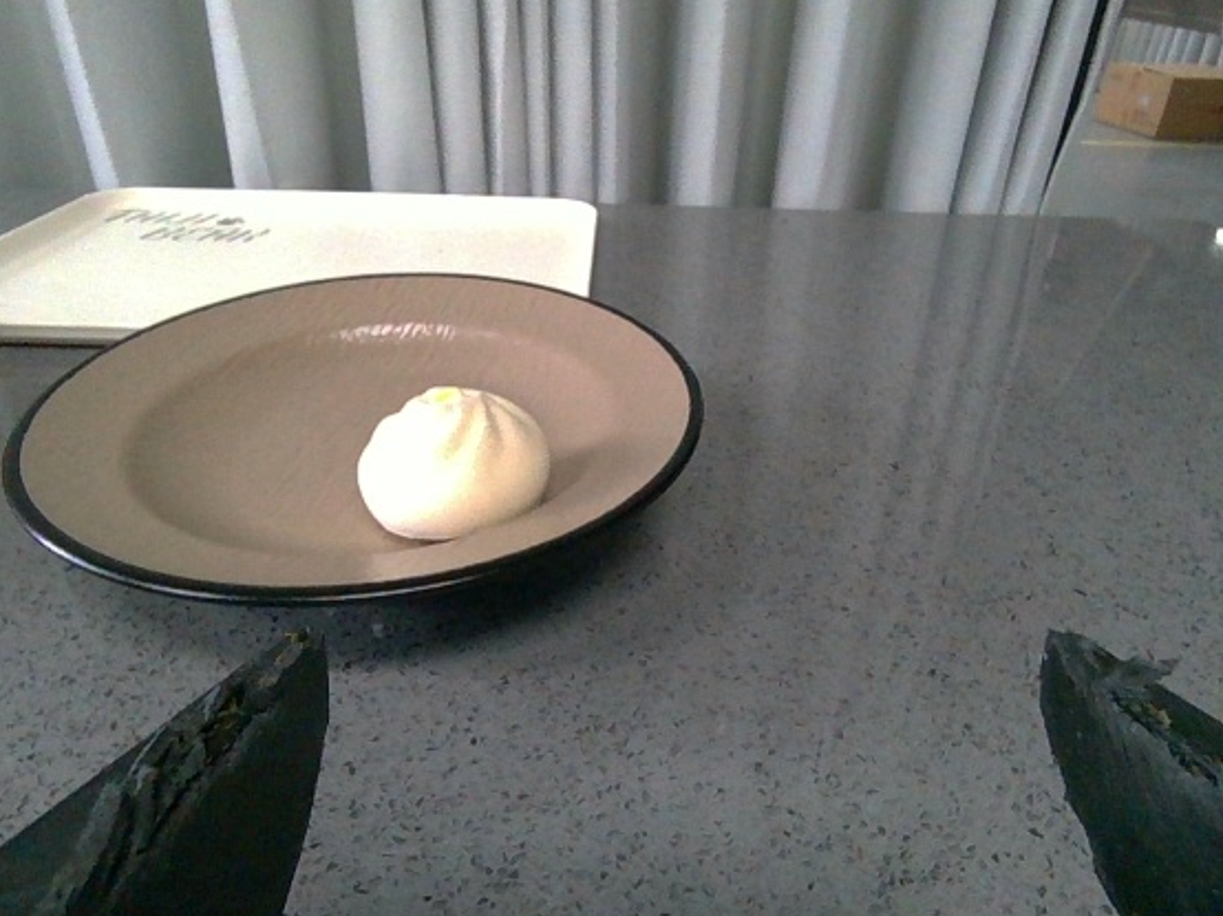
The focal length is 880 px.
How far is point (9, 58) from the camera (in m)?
0.716
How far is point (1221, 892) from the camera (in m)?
0.074
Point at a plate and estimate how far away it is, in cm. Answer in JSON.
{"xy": [184, 469], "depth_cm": 29.9}
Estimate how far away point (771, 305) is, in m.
0.526
